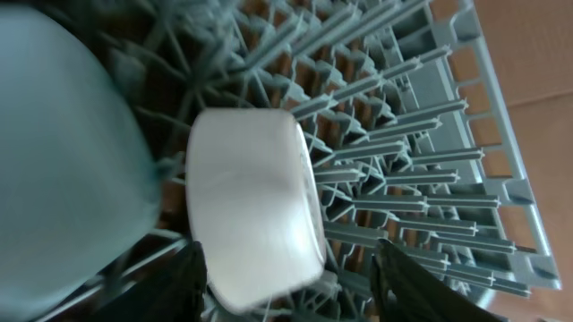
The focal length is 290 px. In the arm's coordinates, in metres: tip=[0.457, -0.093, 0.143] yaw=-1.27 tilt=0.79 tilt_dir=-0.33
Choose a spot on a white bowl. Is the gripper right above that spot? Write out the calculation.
White bowl: at (255, 206)
Going straight down, the gripper lands at: (236, 251)
Error right in the image ≈ 0.005 m
Error up in the image ≈ 0.019 m
Image right, in the arm's axes = (cos(yaw), sin(yaw)) = (cos(-1.27), sin(-1.27)) = (0.296, -0.955)
Image up, in the arm's axes = (-sin(yaw), cos(yaw)) = (0.955, 0.296)
Move = error right · image right + error up · image up = 0.005 · (0.296, -0.955) + 0.019 · (0.955, 0.296) = (0.020, 0.001) m
Goal = tip + move = (0.457, -0.093) + (0.020, 0.001) = (0.477, -0.092) m
Length of the move = √(0.020² + 0.001²) = 0.02002 m
Lined up (within 0.02 m)? 0.02002 ≥ 0.02, so no
